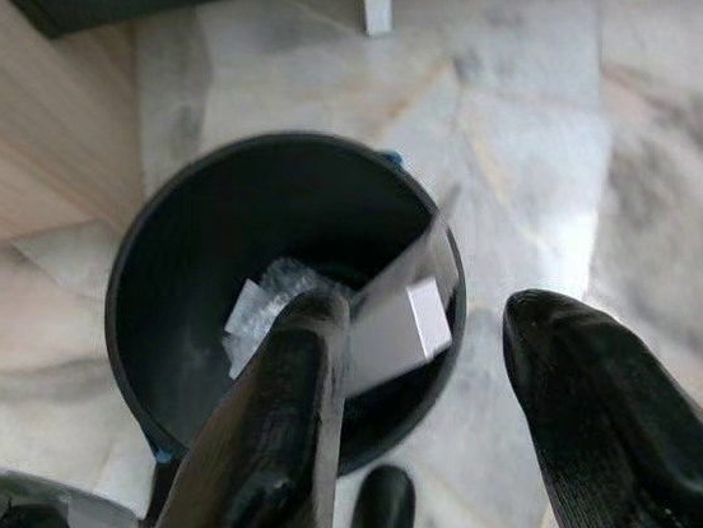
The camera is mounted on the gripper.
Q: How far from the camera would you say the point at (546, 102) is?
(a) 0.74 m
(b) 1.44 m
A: a
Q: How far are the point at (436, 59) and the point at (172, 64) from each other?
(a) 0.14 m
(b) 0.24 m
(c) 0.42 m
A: c
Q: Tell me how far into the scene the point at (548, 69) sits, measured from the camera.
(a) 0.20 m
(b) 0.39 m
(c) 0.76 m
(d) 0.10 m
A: c
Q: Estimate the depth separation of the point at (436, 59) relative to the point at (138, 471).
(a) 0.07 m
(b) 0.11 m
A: b
